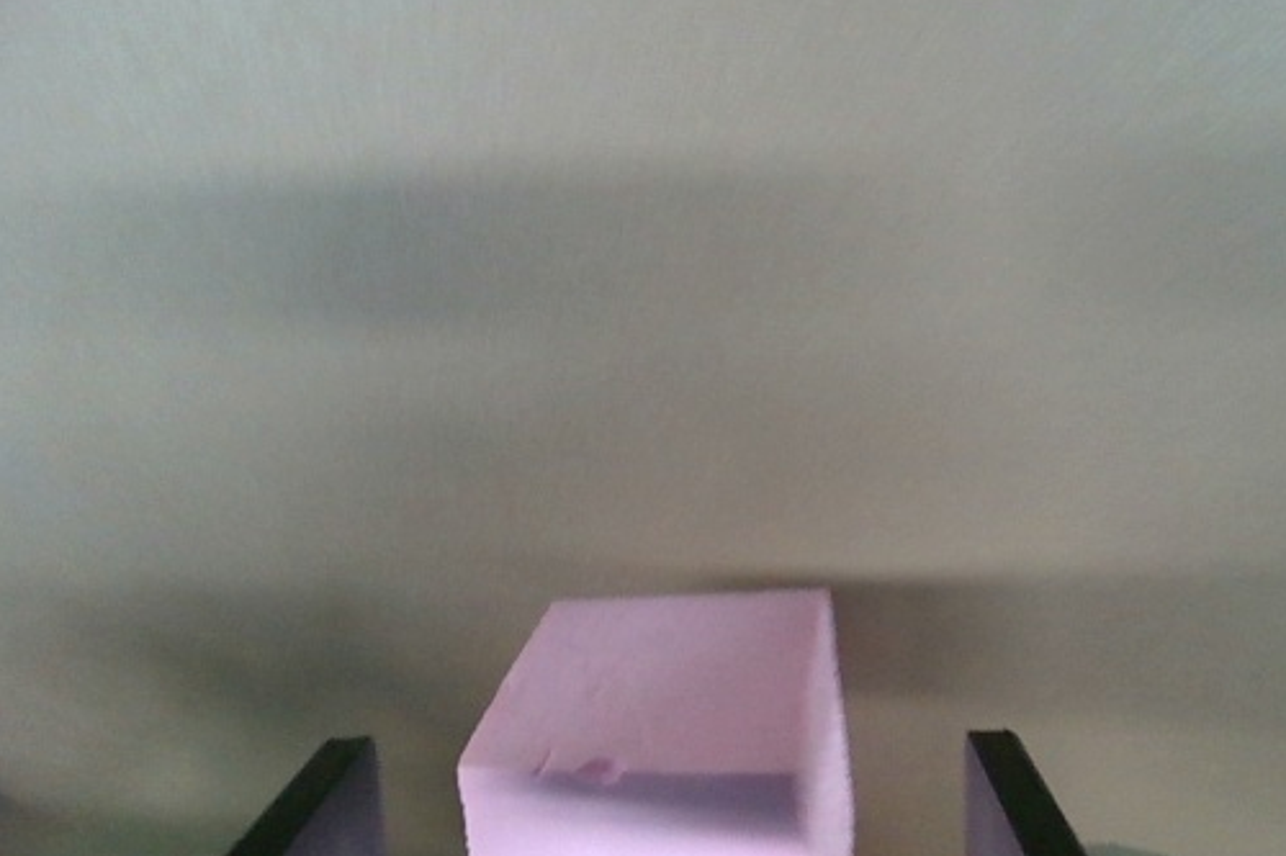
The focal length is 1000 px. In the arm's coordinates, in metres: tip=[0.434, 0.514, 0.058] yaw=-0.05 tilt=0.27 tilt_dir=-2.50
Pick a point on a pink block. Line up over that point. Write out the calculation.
Pink block: at (652, 772)
Going straight down, the gripper lands at: (676, 746)
Gap right in the picture ≈ -0.001 m
Gap up in the picture ≈ 0.002 m
Picture right, in the arm's axes = (cos(yaw), sin(yaw)) = (cos(-0.05), sin(-0.05)) = (0.999, -0.050)
Picture up, in the arm's axes = (-sin(yaw), cos(yaw)) = (0.050, 0.999)
Move = gap right · picture right + gap up · picture up = -0.001 · (0.999, -0.050) + 0.002 · (0.050, 0.999) = (-0.001, 0.002) m
Target = tip + move = (0.434, 0.514) + (-0.001, 0.002) = (0.433, 0.516) m
Length of the move = √((-0.001)² + 0.002²) = 0.002 m
Lined up before the move (within 0.02 m)? 0.002 < 0.02, so yes
